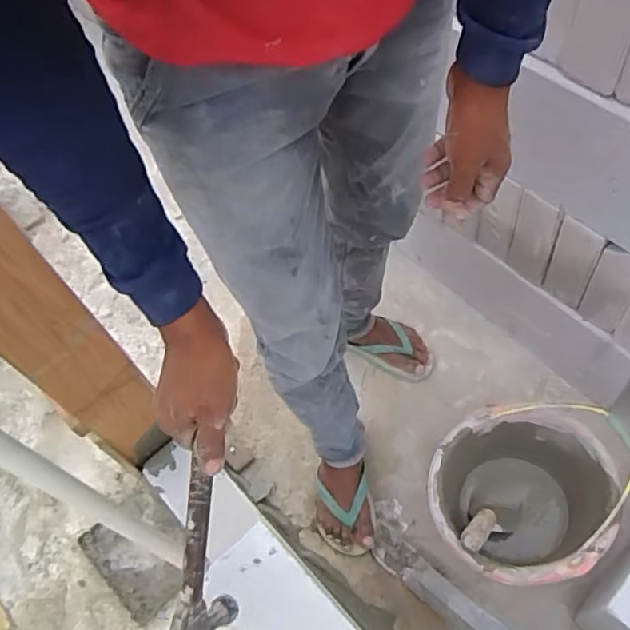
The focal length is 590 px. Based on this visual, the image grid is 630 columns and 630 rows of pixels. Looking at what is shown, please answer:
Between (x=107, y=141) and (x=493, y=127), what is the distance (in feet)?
1.032

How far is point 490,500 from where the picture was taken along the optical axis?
1020 millimetres

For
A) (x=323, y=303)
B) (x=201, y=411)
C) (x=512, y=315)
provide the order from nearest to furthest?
(x=201, y=411), (x=323, y=303), (x=512, y=315)

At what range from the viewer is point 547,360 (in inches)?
46.72

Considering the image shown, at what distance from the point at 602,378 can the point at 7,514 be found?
1.164 m

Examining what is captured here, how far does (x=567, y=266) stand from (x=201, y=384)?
0.734 meters

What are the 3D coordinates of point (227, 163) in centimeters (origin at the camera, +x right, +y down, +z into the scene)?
(-7.7, -13.5, 54.7)

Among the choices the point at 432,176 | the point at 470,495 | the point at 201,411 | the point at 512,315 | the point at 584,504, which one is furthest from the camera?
the point at 512,315

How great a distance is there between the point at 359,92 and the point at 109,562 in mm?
902

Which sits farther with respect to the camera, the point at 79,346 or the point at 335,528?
the point at 335,528

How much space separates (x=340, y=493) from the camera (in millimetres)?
1048

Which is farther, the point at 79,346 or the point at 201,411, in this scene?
the point at 79,346

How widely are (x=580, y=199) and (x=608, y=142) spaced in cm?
10.6

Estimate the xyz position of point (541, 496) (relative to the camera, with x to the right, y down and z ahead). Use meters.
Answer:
(0.404, 0.323, 1.007)

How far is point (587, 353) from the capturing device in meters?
1.071

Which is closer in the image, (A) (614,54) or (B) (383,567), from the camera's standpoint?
(A) (614,54)

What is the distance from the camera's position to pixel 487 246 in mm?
1138

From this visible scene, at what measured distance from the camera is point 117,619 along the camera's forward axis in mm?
1024

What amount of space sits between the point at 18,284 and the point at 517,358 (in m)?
0.943

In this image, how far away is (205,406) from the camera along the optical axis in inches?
19.30

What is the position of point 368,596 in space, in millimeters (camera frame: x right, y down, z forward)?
(94, 489, 988)

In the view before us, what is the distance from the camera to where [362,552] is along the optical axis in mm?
1023

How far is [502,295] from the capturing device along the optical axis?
1164mm
